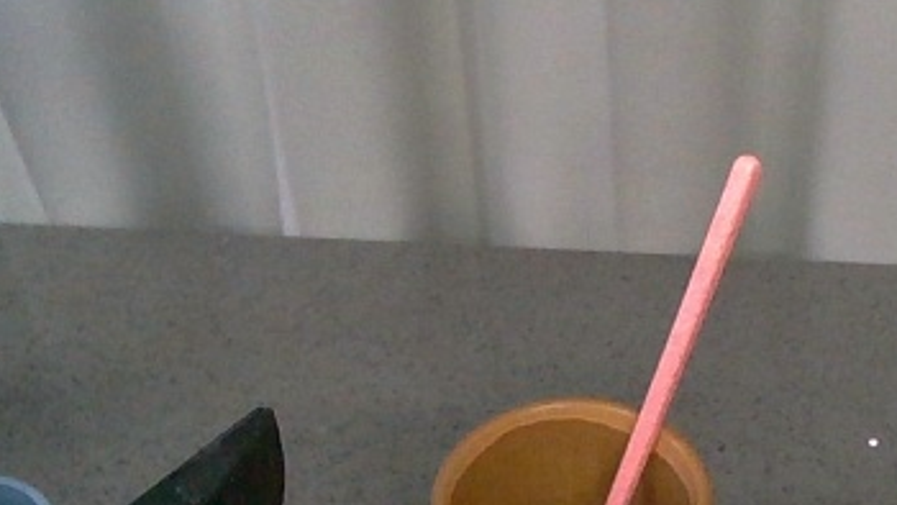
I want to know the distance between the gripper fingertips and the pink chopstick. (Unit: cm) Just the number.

17.8

